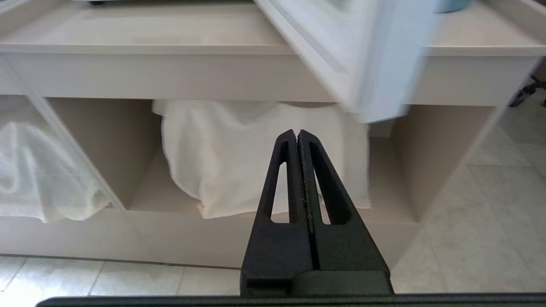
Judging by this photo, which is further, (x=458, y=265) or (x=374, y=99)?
(x=458, y=265)

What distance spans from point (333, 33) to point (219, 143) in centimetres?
48.1

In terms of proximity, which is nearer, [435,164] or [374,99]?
[374,99]

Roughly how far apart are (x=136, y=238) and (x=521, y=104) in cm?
214.0

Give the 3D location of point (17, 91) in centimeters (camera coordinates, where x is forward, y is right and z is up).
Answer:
(50.7, -47.4, 11.4)

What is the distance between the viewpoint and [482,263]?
1051 millimetres

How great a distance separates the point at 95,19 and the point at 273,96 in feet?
1.139

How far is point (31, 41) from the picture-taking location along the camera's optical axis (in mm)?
431

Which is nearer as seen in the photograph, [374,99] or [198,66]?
[374,99]

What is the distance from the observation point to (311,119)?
61.1cm

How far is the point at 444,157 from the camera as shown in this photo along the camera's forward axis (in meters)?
0.614

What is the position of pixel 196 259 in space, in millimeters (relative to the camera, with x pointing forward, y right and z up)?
(1003, -280, -388)

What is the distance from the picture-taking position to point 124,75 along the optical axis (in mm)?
455

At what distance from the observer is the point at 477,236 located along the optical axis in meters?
1.116

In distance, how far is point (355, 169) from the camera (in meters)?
0.729

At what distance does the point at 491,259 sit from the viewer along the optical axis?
1060 millimetres

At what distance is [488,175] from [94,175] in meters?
1.612
